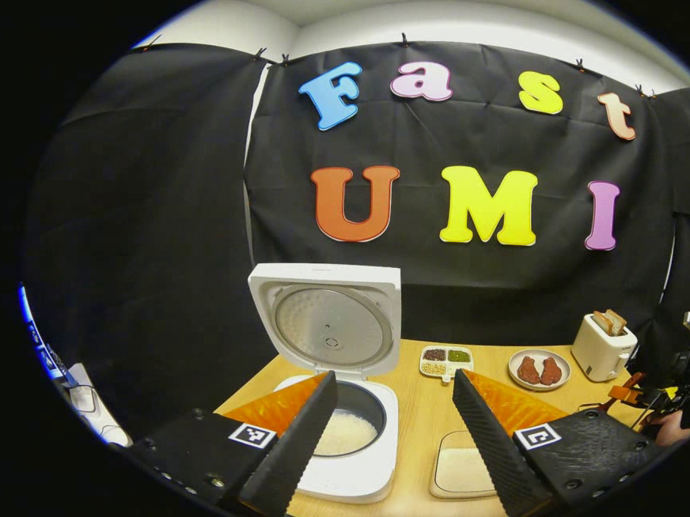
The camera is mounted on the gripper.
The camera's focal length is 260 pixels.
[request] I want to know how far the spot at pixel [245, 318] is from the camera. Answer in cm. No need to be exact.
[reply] 96 cm.
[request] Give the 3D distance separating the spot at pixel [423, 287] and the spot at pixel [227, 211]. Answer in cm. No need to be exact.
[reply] 79 cm.
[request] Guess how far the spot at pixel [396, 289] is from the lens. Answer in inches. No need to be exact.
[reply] 12 in.
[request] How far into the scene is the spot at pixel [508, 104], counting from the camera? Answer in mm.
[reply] 582 mm.
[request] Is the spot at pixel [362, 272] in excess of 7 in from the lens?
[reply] Yes.
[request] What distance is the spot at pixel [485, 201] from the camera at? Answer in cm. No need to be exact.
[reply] 71 cm.
